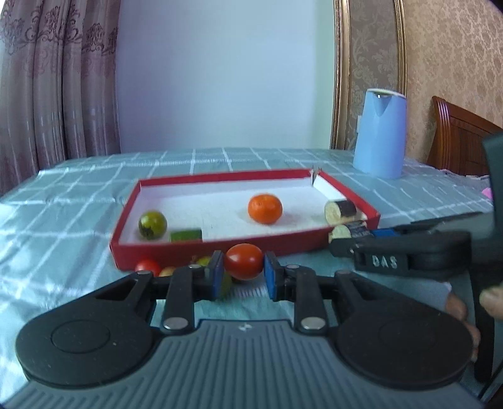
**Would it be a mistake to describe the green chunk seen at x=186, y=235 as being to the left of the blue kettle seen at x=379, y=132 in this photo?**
No

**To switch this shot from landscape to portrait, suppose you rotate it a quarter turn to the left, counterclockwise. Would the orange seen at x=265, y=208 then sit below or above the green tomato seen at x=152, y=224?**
Above

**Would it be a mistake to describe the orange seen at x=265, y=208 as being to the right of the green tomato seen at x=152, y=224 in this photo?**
No

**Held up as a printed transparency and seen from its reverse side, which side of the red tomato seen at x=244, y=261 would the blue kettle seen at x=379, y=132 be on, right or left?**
Left

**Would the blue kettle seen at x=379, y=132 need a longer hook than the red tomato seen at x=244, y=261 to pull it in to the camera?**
Yes

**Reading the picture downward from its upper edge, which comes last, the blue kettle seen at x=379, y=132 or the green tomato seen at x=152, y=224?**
The green tomato

